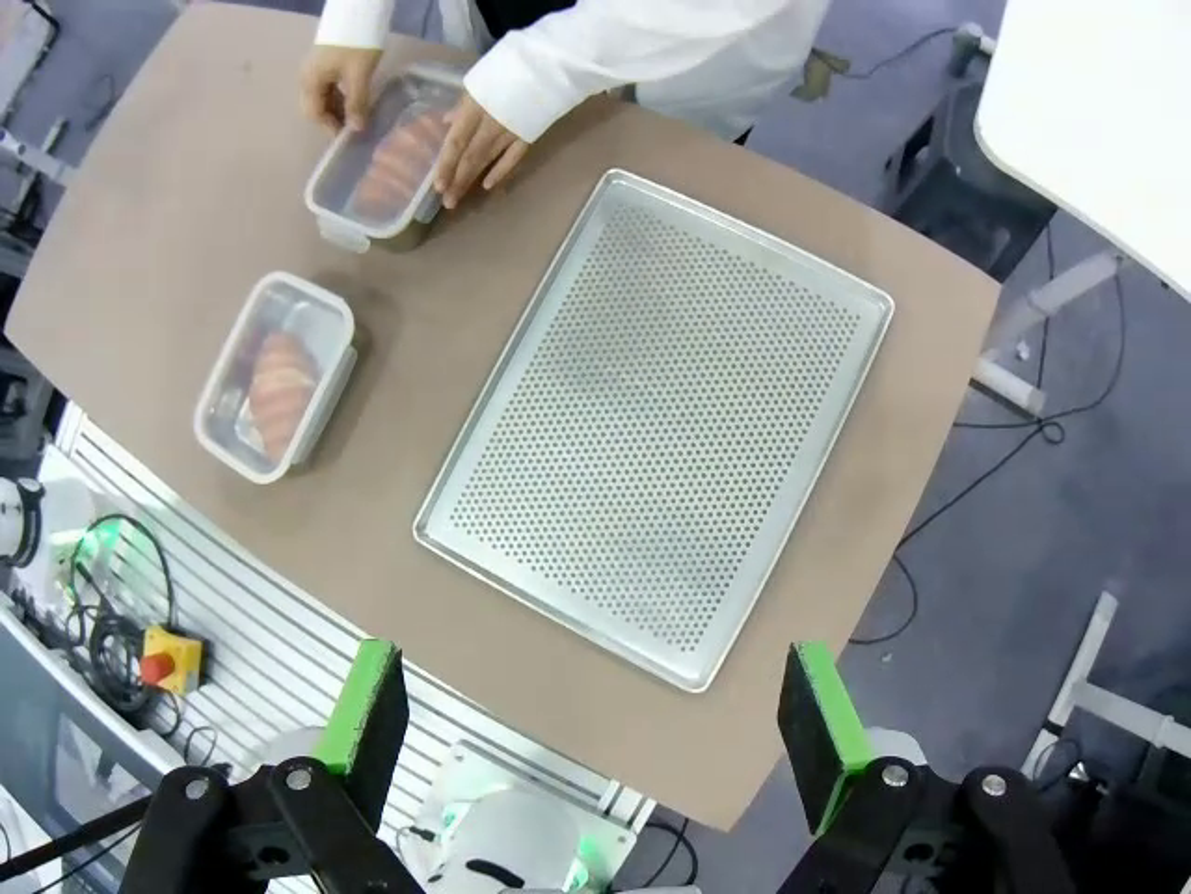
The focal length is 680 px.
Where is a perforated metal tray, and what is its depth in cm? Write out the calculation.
Position in the image: (652, 429)
Opposite edges: (554, 618), (759, 229)
Span in the image = sqrt((759 - 554)**2 + (618 - 229)**2) = 440 px
Physical span ~ 40.9 cm
Depth = focal length * physical span / span in the image = 680 * 40.9 / 440 = 63.2 cm
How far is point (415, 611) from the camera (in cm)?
62.3
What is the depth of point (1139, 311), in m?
1.367
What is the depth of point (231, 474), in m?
0.660
